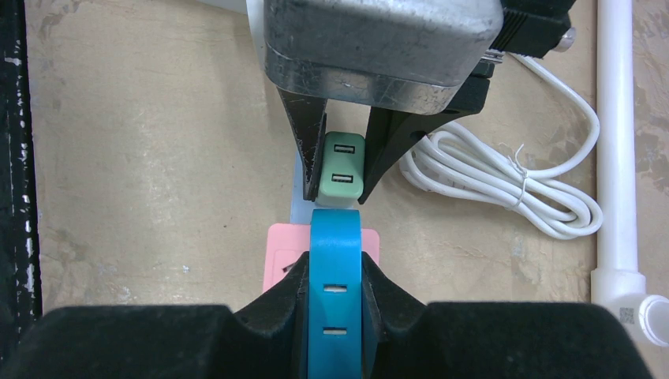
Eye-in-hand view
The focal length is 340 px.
- What's the depth to the blue plug @ (x=334, y=304) in mm? Digits only.
= 105
- What's the depth to the point at (x=177, y=34) in mm? Digits only.
= 283
- What's the depth to the point at (x=124, y=113) in mm? Digits only.
= 266
- What's the depth to the point at (x=282, y=193) in mm? Digits only.
= 267
- What's the depth to the point at (x=618, y=43) in mm? Digits only.
= 301
- What's the depth to the point at (x=285, y=238) in mm? Digits only.
= 177
